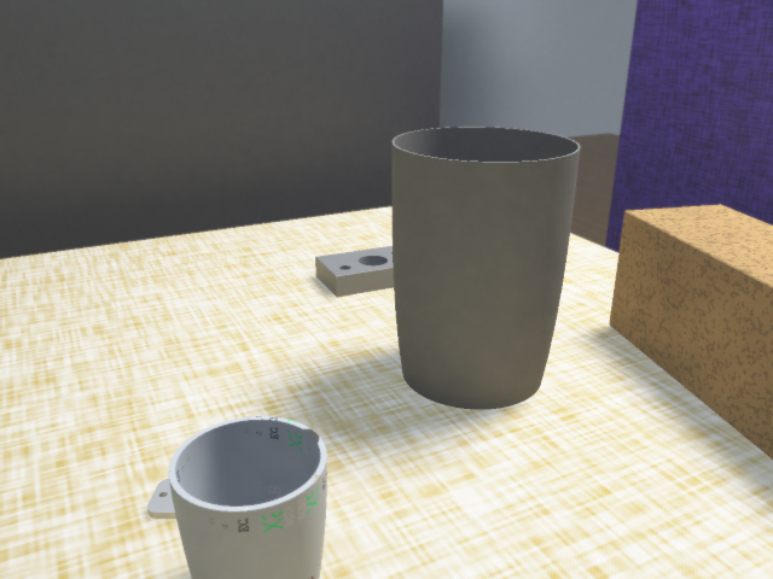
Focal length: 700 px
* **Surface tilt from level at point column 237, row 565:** 86°
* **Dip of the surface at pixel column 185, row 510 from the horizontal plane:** 88°
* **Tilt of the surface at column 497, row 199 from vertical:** 0°
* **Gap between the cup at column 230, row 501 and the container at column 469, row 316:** 5 inches
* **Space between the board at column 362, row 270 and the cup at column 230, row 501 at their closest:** 11 inches
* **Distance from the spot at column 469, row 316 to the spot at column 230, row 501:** 7 inches
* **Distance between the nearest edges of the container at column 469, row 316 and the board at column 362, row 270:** 4 inches
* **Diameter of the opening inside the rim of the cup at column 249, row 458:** 2 inches
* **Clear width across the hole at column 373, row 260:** 1 inch
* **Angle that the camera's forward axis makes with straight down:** 67°
